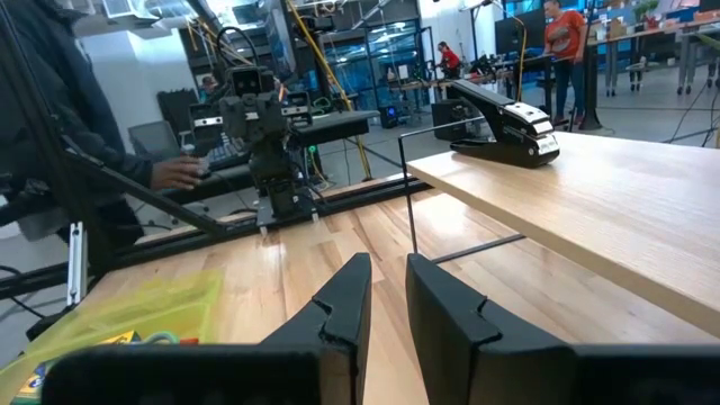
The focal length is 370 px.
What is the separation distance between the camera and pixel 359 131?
123.6cm

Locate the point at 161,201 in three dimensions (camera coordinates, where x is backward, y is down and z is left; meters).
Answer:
(-0.698, -0.008, 0.375)

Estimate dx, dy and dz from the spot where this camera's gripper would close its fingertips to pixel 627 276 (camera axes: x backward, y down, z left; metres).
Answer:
(-0.069, 0.016, -0.122)

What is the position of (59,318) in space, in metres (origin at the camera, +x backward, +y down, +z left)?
(-0.545, 0.170, 0.448)

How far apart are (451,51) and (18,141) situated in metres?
4.73

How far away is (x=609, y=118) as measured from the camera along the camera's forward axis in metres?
3.88

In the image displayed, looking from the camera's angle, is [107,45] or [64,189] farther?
[107,45]

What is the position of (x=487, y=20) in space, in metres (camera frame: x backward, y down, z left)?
(-4.473, -2.274, -1.598)

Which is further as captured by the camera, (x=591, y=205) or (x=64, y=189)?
(x=64, y=189)

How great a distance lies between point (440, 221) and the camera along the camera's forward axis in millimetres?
637

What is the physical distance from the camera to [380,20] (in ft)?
15.07

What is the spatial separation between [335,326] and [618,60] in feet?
18.69

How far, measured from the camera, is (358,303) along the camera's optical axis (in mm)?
73

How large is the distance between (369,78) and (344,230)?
4385mm

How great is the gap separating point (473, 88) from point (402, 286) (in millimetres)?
250

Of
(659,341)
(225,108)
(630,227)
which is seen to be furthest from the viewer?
(225,108)

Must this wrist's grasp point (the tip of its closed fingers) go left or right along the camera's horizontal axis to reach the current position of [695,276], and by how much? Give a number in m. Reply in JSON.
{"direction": "right", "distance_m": 0.143}

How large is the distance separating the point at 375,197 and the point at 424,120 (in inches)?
172.38

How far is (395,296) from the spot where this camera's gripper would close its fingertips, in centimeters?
35.1

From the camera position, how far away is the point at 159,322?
17.30 inches

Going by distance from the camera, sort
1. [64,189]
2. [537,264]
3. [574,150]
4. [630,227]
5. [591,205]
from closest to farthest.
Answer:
[630,227] → [591,205] → [574,150] → [537,264] → [64,189]

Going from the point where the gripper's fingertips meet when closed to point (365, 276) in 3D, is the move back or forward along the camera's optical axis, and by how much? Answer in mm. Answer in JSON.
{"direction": "back", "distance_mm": 21}

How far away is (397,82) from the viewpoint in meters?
4.77

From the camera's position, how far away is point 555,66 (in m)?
3.77

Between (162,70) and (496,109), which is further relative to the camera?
(162,70)

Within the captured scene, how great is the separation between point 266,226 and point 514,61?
13.165 feet

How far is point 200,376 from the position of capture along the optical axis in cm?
3.6
